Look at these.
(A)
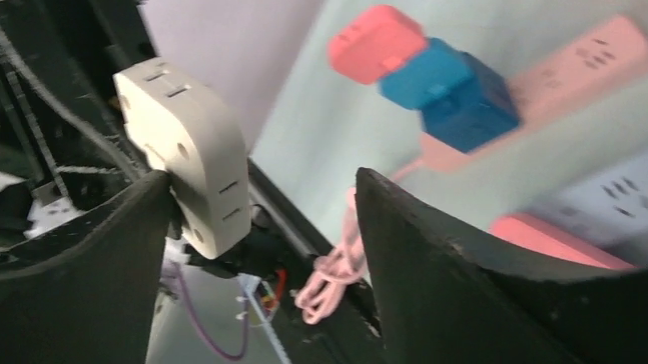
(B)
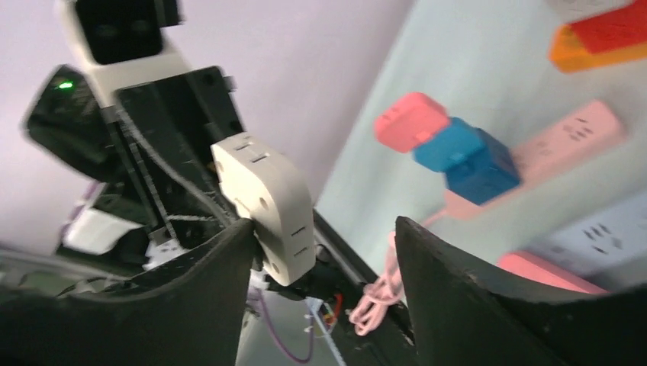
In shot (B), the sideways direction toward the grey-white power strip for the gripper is right.
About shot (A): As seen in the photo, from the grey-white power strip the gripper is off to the left.
